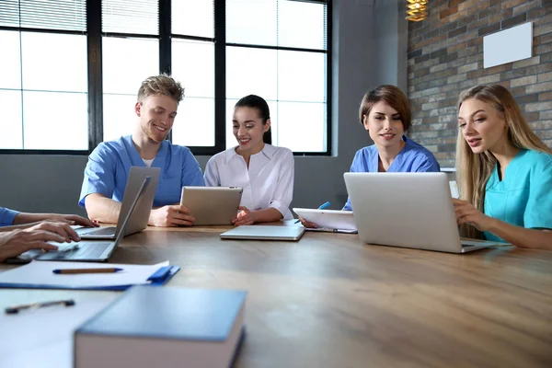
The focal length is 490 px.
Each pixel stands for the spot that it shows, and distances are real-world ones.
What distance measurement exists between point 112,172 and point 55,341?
71.7 inches

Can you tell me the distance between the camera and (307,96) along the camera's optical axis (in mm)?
4918

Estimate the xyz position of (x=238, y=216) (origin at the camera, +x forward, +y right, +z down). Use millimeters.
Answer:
(2104, -159, 139)

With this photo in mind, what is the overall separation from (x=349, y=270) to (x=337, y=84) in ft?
12.8

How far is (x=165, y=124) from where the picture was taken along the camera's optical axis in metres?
2.40

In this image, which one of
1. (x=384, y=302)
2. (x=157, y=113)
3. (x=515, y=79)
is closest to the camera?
(x=384, y=302)

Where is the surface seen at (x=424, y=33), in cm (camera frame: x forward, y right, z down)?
(442, 133, -135)

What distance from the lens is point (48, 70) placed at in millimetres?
4051

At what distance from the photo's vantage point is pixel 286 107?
4.86m

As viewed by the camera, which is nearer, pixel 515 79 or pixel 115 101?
pixel 515 79

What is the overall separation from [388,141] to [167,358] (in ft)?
6.75

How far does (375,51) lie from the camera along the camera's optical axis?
4.89 m

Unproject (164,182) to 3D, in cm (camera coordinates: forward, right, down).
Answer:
(245, -55, -1)

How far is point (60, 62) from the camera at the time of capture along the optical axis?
4066 millimetres

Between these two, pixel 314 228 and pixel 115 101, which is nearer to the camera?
pixel 314 228

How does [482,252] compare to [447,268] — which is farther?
[482,252]

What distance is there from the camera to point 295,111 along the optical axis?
4.90 meters

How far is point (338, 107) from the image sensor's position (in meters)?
4.76

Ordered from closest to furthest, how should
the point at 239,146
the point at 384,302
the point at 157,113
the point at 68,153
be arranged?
the point at 384,302 → the point at 157,113 → the point at 239,146 → the point at 68,153

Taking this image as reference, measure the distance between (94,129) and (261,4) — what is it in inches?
76.8

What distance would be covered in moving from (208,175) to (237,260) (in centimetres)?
162

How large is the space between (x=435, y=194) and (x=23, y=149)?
3.67 metres

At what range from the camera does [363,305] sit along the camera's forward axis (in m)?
0.79
